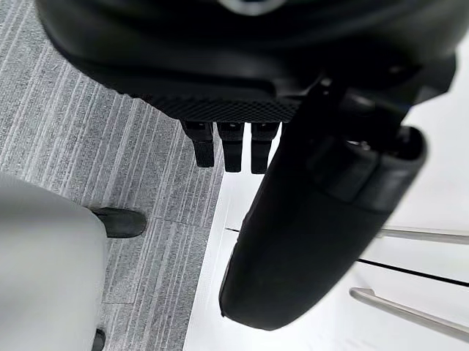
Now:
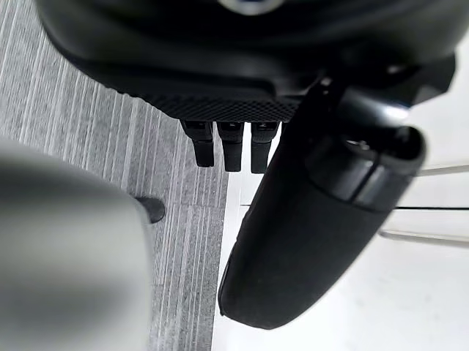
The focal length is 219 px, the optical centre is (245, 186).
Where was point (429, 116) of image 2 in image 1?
hidden
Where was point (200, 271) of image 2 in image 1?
[175, 293]
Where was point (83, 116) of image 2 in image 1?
[75, 122]
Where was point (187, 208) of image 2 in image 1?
[170, 225]
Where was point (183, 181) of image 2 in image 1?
[170, 197]
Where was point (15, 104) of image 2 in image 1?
[8, 103]
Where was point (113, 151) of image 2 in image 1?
[101, 160]
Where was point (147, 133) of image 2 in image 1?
[139, 145]
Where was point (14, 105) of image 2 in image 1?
[7, 105]
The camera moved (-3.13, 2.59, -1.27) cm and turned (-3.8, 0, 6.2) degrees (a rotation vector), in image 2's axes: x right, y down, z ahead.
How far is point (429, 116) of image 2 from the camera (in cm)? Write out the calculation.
Match in image 1: hidden, so can't triangulate
Estimated depth ≈ 21.6 cm
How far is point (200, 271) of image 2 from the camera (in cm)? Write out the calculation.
Match in image 1: (175, 293)
Lens distortion: small
Corrected for the turn = (175, 293) rotated by (3.8, 0, -6.2) degrees = (188, 282)
Parallax in x = 188 - 200 = -12 px
Pixels from centre = 188 - 245 = -57 px
Depth = (focal length × move right - pixels from centre × move ahead) / parallax = (219 × (-3.13) - (-57) × (-1.27)) / (-12) = (-685.47 - 72.39) / (-12) = -757.86 / (-12) = 63.2 cm
